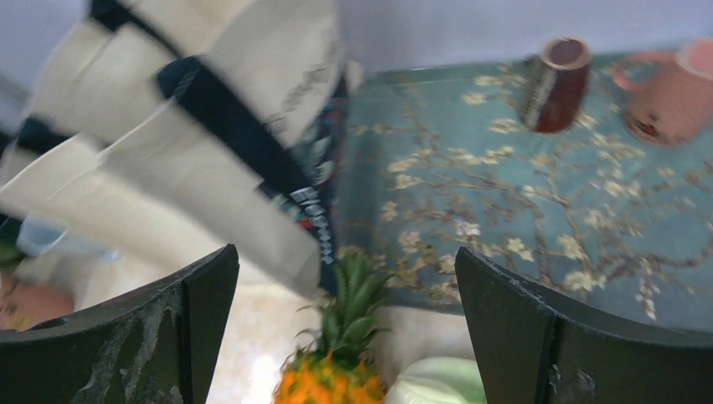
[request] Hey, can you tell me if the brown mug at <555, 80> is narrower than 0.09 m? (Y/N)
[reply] Y
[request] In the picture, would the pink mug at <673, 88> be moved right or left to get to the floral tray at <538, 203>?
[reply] left
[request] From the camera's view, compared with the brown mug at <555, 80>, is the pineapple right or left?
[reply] left
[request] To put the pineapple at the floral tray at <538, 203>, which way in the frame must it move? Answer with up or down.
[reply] up
